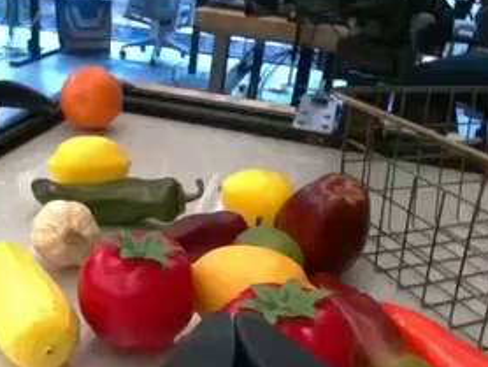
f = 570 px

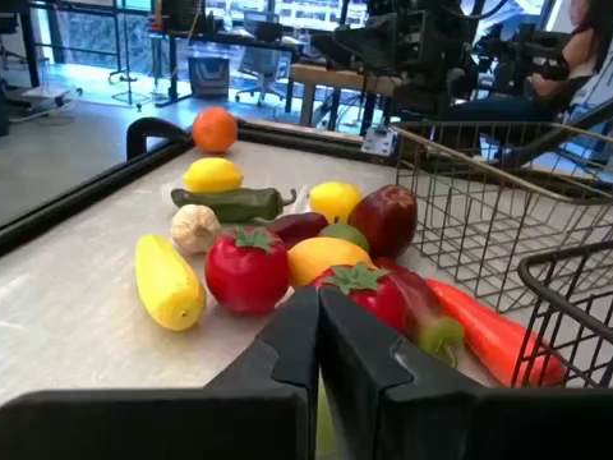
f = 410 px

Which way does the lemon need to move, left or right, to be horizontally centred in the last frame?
Right
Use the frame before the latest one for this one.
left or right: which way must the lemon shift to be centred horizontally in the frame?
Right
